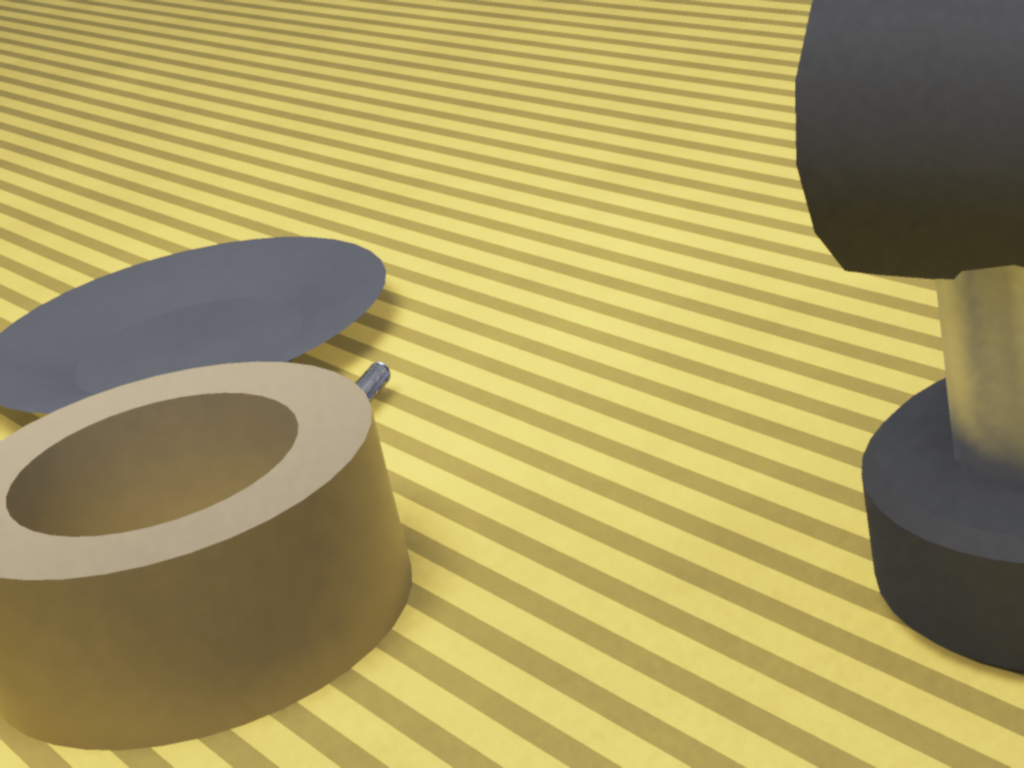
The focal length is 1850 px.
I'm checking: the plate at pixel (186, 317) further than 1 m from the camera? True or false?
false

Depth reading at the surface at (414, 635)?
approx. 0.462 m

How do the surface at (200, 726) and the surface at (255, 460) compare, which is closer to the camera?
the surface at (200, 726)

